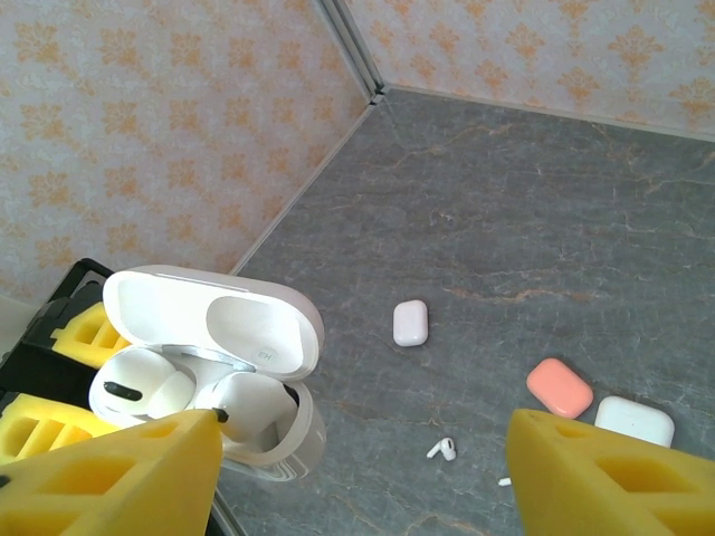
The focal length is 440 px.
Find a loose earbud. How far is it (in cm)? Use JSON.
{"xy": [444, 449], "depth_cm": 46.1}
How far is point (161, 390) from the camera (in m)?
0.104
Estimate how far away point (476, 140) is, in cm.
68.6
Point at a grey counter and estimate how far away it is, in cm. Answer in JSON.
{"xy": [536, 201], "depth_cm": 58.0}
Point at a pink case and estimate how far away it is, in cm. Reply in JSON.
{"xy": [559, 386], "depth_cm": 43.5}
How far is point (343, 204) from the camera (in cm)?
74.5
